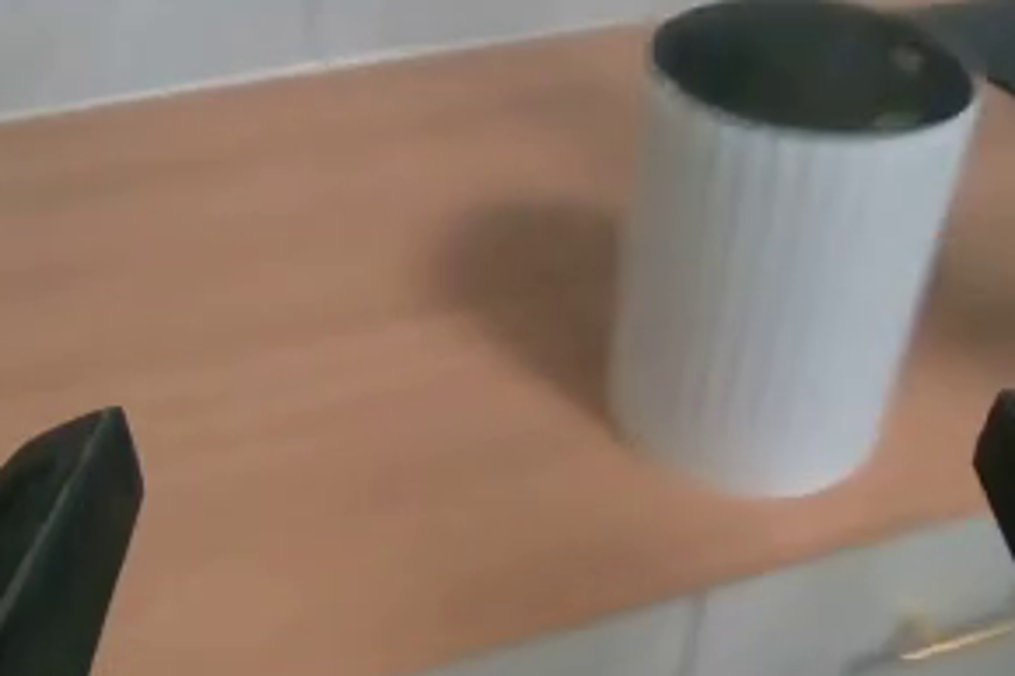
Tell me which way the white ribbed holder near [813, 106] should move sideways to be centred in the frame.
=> Left
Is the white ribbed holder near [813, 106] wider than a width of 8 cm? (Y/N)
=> Y
